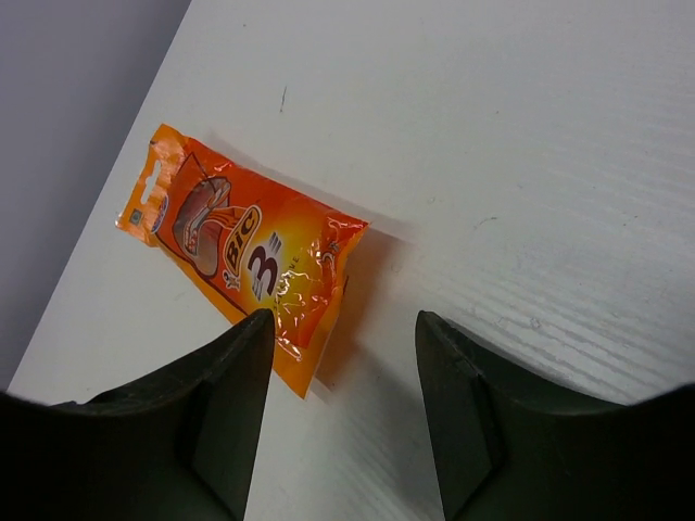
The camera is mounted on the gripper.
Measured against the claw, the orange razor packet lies left.
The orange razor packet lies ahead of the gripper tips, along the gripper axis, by 4 cm.
